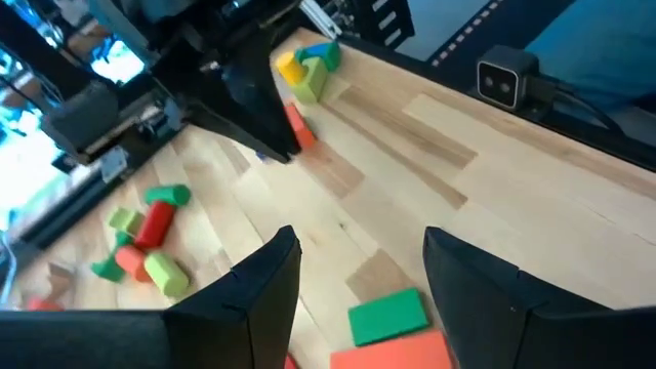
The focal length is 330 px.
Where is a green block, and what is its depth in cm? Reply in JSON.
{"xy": [391, 317], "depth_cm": 25.8}
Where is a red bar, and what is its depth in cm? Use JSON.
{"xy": [158, 220], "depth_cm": 44.6}
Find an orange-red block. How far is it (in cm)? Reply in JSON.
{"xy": [128, 256], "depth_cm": 41.7}
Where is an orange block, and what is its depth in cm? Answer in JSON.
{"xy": [417, 352], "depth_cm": 23.7}
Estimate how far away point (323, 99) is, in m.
0.465
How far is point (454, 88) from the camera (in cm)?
37.3
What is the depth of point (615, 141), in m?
0.268
